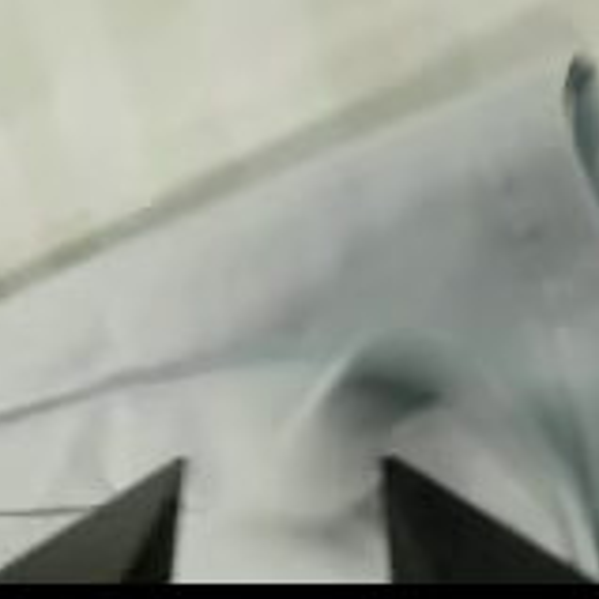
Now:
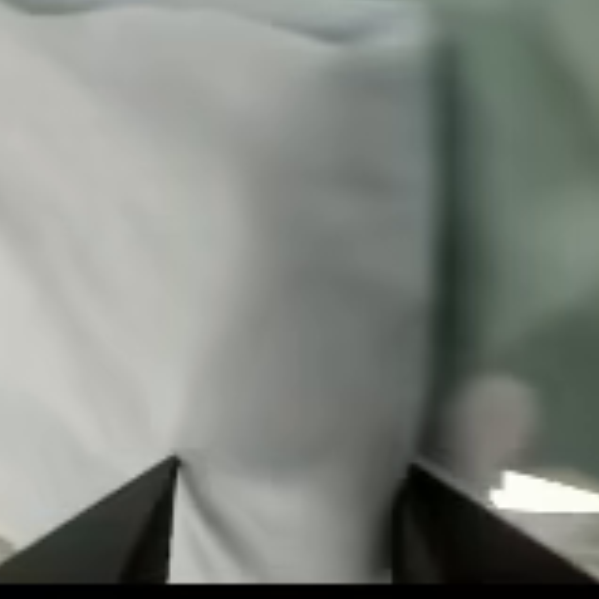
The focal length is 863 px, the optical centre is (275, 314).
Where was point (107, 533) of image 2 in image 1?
on the gripper
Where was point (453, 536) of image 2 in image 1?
on the gripper
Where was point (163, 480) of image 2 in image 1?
on the gripper
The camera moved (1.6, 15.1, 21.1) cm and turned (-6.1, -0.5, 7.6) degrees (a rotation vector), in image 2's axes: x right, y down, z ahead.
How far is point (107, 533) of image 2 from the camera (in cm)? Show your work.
In image 1: it moves with the camera, so can't triangulate
Estimated depth ~ 14.8 cm
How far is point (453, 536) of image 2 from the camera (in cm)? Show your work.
In image 1: it moves with the camera, so can't triangulate
Estimated depth ~ 15.1 cm
